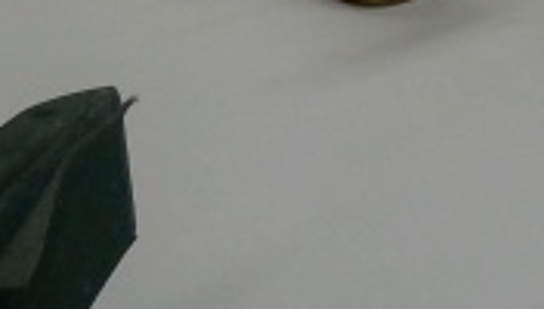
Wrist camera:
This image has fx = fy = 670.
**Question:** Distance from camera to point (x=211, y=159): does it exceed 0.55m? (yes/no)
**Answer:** No.

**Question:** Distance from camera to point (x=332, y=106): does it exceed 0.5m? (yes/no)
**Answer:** No.

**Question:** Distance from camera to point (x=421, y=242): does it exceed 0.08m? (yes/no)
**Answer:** Yes.

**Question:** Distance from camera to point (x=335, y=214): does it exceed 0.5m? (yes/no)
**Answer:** No.

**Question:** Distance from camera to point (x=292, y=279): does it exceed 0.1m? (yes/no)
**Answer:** Yes.

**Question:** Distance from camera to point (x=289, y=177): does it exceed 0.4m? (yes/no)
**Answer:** No.

